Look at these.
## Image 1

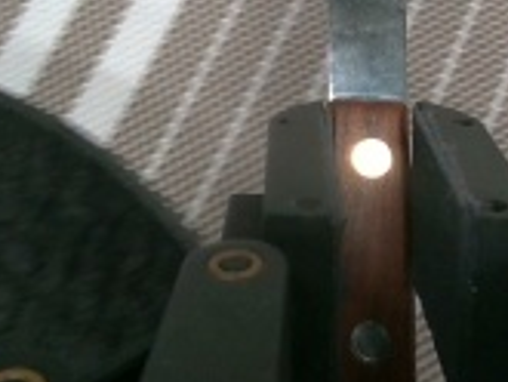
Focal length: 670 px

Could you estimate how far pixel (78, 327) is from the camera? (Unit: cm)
13.3 cm

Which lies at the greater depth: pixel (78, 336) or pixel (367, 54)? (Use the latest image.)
Pixel (78, 336)

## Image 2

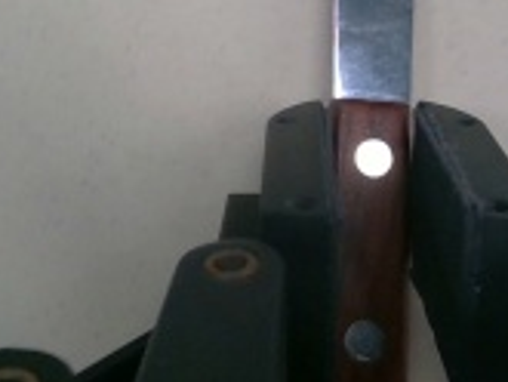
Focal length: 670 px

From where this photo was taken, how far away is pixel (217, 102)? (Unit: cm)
11.9 cm

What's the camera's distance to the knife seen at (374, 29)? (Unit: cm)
10.2 cm

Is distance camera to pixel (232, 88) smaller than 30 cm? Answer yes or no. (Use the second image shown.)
Yes

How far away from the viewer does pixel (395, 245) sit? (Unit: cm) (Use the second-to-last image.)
9.0 cm

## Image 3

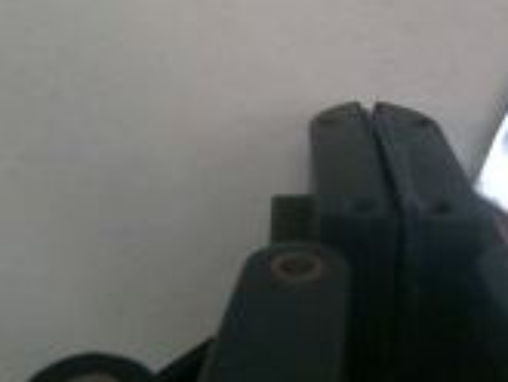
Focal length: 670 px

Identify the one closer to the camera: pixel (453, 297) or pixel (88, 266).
Pixel (453, 297)

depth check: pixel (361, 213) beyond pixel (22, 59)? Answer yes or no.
No

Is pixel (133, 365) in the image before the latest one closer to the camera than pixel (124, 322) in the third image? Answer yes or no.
Yes

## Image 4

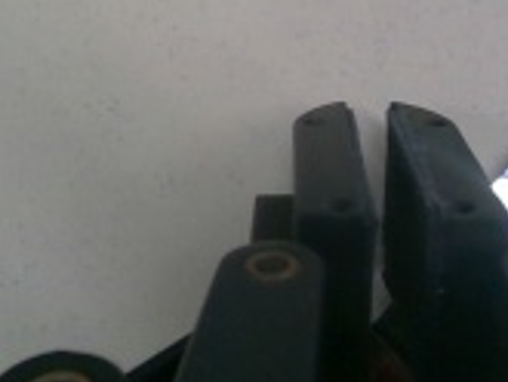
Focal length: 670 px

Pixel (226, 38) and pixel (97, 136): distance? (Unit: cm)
2.9 cm

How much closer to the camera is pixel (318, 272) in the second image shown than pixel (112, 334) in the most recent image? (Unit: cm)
4.4 cm

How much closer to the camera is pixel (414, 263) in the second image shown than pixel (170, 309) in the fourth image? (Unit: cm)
2.8 cm

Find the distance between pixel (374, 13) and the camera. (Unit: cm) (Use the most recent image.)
11.5 cm

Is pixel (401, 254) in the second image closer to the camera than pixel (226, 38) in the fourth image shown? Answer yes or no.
Yes

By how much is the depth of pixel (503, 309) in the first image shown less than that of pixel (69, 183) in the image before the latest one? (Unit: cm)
4.6 cm

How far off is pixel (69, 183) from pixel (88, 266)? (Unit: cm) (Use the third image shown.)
1.5 cm

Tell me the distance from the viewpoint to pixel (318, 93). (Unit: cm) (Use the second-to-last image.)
11.4 cm

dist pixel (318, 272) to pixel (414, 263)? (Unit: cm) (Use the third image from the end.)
2.1 cm

